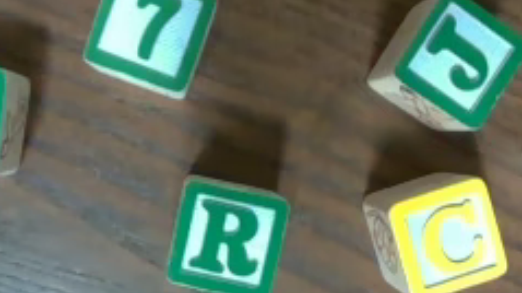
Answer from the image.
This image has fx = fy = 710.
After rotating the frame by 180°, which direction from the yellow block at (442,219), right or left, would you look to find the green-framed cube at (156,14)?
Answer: Right.
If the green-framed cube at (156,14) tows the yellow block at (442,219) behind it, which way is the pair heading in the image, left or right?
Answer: Left.
